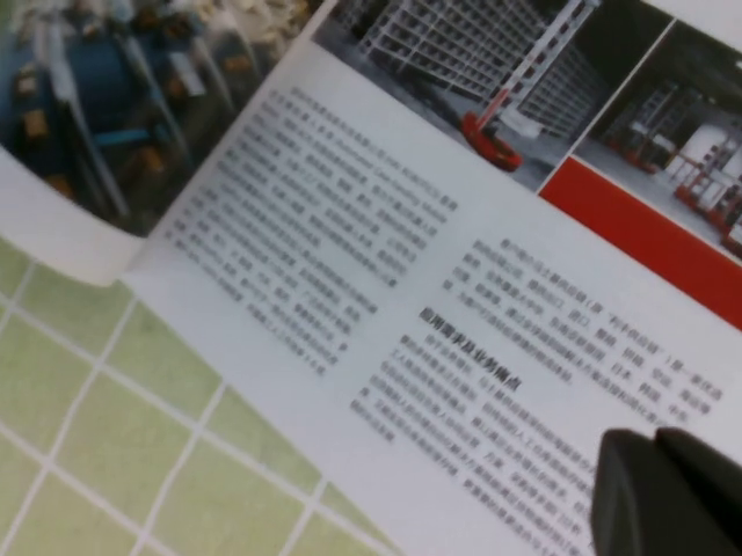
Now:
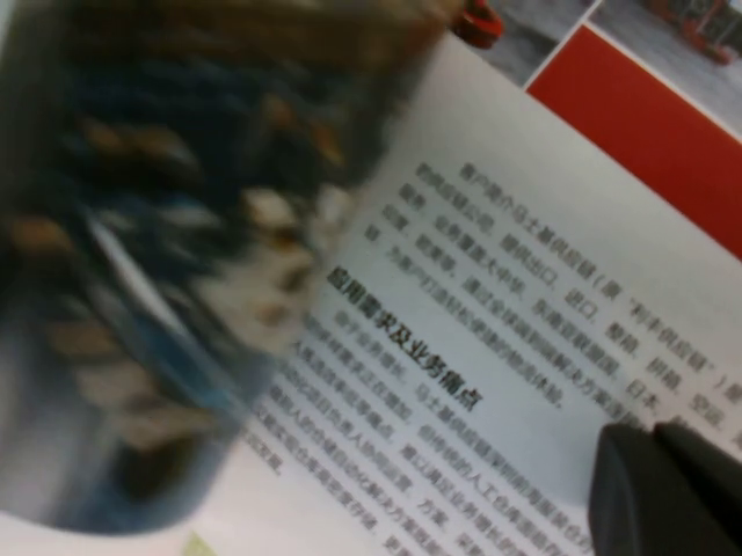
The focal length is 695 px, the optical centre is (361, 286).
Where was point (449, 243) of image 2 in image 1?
[496, 287]
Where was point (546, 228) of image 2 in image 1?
[555, 274]
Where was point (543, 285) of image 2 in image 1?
[555, 308]
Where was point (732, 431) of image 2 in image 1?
[682, 394]
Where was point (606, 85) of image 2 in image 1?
[585, 189]
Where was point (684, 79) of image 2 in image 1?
[631, 183]
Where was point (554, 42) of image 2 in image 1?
[553, 167]
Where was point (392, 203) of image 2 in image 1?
[459, 265]
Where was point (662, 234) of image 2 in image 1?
[626, 275]
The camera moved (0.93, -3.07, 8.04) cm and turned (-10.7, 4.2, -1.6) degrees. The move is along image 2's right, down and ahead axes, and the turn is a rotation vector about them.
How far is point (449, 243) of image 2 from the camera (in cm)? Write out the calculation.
Same point in image 1: (496, 287)
Lens distortion: small
Corrected for the turn = (496, 287) rotated by (10.7, -4.2, 1.6) degrees = (447, 160)
Parallax in y = 160 - 243 = -83 px
Pixels from centre = 160 - 286 = -126 px
Depth = (focal length * move down - pixels from centre * move ahead) / parallax = (695 * (-3.07) - (-126) * 8.04) / (-83) = (-2133.65 - (-1013.04)) / (-83) = -1120.61 / (-83) = 13.5 cm
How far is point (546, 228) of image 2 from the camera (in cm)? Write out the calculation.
Same point in image 1: (555, 274)
Lens distortion: small
Corrected for the turn = (555, 274) rotated by (10.7, -4.2, 1.6) degrees = (506, 148)
Parallax in y = 148 - 228 = -80 px
Pixels from centre = 148 - 286 = -138 px
Depth = (focal length * move down - pixels from centre * move ahead) / parallax = (695 * (-3.07) - (-138) * 8.04) / (-80) = (-2133.65 - (-1109.52)) / (-80) = -1024.13 / (-80) = 12.8 cm
